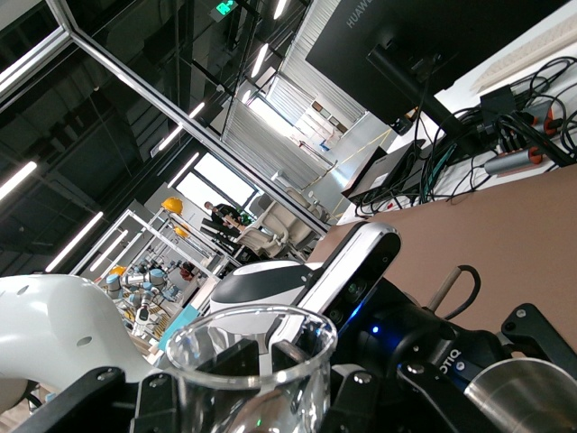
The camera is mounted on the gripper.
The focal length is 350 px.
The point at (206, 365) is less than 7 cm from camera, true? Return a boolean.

false

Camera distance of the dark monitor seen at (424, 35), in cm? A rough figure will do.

73 cm

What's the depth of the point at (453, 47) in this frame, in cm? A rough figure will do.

72 cm

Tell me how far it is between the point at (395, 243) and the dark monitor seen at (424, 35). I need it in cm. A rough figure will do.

71 cm

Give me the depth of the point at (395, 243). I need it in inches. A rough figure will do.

8 in

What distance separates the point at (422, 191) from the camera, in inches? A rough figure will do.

33 in

